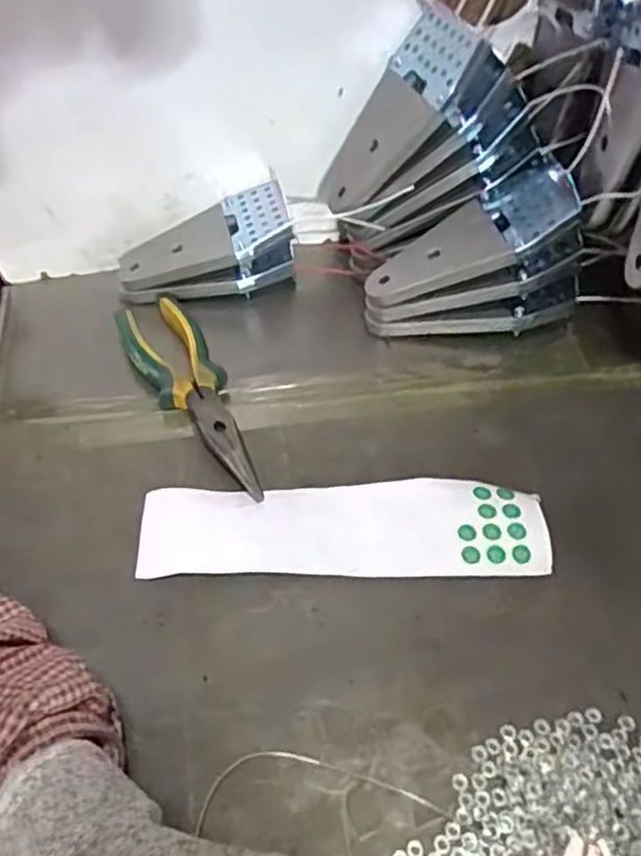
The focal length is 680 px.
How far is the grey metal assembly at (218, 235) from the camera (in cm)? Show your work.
Edge pixels: (120, 288), (292, 222)
Actual size parallel to the image plane ≈ 14.3 cm
Size in the image = √((292 − 120)² + (288 − 222)²) = 184 px
Depth = focal length × actual size / size in the image = 680 × 14.3 / 184 = 52.8 cm
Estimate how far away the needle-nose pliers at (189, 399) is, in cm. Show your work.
Edge pixels: (129, 308), (259, 502)
Actual size parallel to the image plane ≈ 15.7 cm
Size in the image = √((259 − 129)² + (502 − 308)²) = 234 px
Depth = focal length × actual size / size in the image = 680 × 15.7 / 234 = 45.6 cm
